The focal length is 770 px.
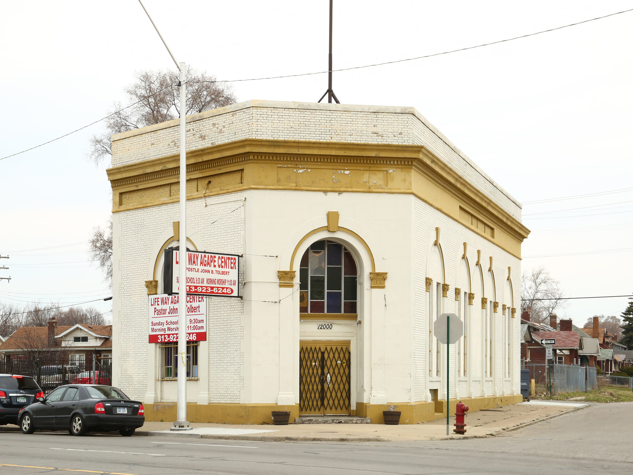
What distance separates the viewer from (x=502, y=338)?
3518cm

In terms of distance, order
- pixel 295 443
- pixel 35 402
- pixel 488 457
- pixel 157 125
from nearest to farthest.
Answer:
1. pixel 488 457
2. pixel 295 443
3. pixel 35 402
4. pixel 157 125

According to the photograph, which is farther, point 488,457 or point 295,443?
point 295,443

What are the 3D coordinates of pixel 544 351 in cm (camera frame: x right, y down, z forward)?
(2170, 1084, 7278)

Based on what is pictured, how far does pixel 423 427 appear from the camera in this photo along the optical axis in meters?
21.0

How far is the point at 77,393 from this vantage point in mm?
19433

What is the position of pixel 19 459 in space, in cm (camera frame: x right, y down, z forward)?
(-514, 384, 1332)

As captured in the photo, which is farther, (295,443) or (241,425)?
(241,425)

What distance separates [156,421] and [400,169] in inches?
423

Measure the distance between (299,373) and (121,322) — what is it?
683 centimetres

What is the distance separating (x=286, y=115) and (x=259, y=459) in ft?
39.1

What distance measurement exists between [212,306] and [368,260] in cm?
482

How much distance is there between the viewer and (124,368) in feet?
82.1

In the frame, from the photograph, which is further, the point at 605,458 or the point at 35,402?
the point at 35,402

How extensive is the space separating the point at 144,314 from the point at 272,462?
1328 centimetres

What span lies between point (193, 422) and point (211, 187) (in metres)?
7.01

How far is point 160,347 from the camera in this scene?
954 inches

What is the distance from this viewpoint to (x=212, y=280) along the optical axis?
21.3 meters

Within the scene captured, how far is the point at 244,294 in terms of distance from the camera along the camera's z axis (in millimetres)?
22056

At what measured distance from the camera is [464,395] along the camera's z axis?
1124 inches

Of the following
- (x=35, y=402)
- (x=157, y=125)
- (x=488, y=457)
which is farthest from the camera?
(x=157, y=125)

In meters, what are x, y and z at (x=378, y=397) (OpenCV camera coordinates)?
(1.78, 4.56, 21.82)

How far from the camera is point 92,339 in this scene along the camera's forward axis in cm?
7791
